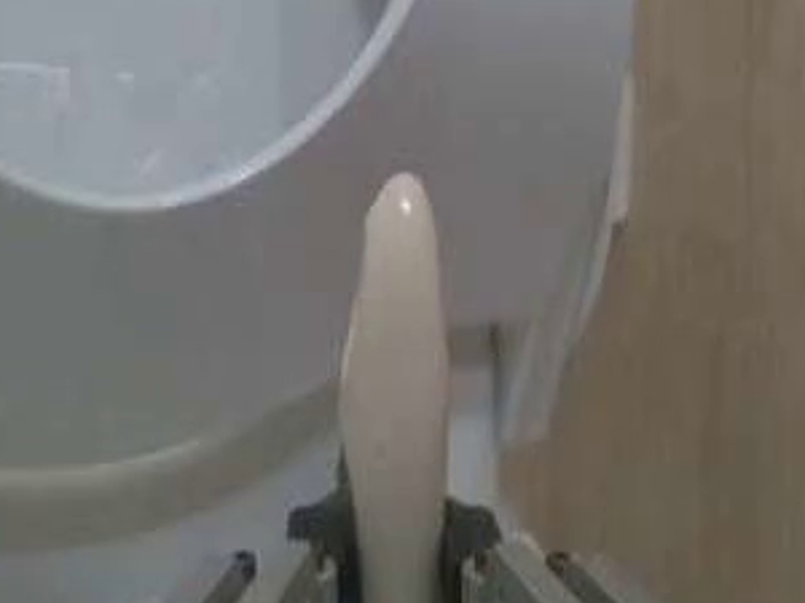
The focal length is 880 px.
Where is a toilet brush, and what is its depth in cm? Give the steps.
Pixel: (393, 384)
Endpoints: (339, 403), (449, 403)
Size in pixels = 449 − 339 = 110 px
True size ≈ 2.1 cm
Distance = focal length × true size / size in pixels = 880 × 2.1 / 110 = 16.8 cm
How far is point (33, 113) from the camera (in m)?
0.297
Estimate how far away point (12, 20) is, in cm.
29.6
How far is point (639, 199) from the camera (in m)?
0.711
